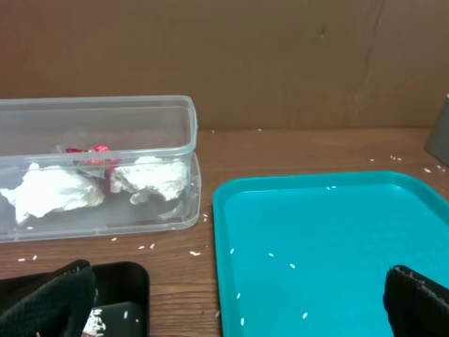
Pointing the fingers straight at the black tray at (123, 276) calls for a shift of 0.100 meters to the left and 0.122 meters down.
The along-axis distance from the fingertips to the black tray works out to 0.119 meters.
